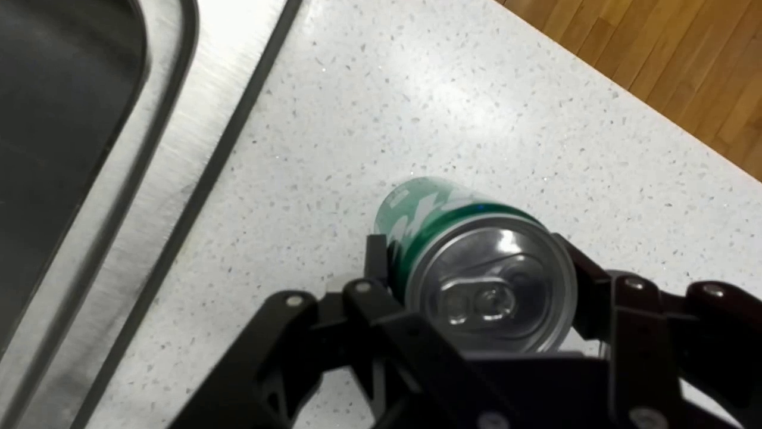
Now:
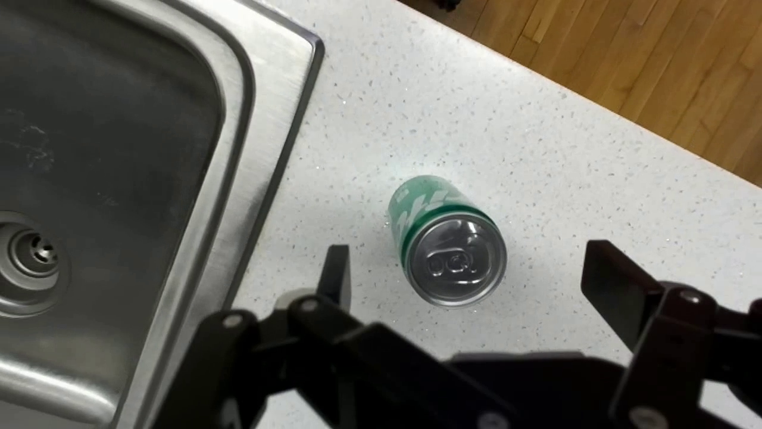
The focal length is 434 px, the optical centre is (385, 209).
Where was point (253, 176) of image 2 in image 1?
[180, 160]
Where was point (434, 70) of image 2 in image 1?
[451, 40]
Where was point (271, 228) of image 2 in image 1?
[199, 240]
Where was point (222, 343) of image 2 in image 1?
on the gripper
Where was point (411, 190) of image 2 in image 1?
[413, 190]
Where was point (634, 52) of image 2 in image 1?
hidden
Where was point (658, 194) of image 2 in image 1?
[724, 237]
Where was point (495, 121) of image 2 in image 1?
[525, 119]
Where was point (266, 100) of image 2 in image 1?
[213, 52]
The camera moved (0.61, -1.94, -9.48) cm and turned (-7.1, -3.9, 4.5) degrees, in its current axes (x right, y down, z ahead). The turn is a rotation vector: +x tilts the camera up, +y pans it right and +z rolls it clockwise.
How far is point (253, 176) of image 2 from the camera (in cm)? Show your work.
Match in image 1: (180, 160)
Lens distortion: small
Without the rotation = (180, 160) rotated by (7.1, 3.9, -4.5) degrees = (206, 122)
Disparity in y = 122 - 176 = -54 px
Pixels from centre = 122 - 209 = -87 px
Depth = (focal length * move down - pixels from centre * move ahead) / disparity = (434 * (-1.94) - (-87) * (-9.48)) / (-54) = (-841.96 - 824.76) / (-54) = -1666.72 / (-54) = 30.9 cm
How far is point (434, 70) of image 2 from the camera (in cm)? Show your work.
Match in image 1: (451, 40)
Lens distortion: small
Without the rotation = (451, 40) rotated by (7.1, 3.9, -4.5) degrees = (470, -34)
Disparity in y = -34 - 70 = -104 px
Pixels from centre = -34 - 209 = -243 px
Depth = (focal length * move down - pixels from centre * move ahead) / disparity = (434 * (-1.94) - (-243) * (-9.48)) / (-104) = (-841.96 - 2303.64) / (-104) = -3145.6 / (-104) = 30.2 cm
